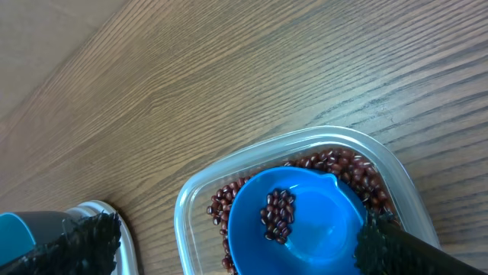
Distance, please: fingertips to the bowl @ (x=191, y=202).
a. 26.3 cm
b. 10.7 cm
c. 41.2 cm
d. 16.7 cm
=> b.
If the end effector should aim straight at the blue scoop, what in-plane move is needed?
a. right 5.3 cm, then up 7.7 cm
b. left 5.3 cm, then up 7.7 cm
c. right 5.3 cm, then down 7.7 cm
d. left 5.3 cm, then down 7.7 cm
=> c.
Estimate how much forward motion is left before the fingertips come level with the blue scoop.
a. 9.1 cm
b. 5.4 cm
=> b.
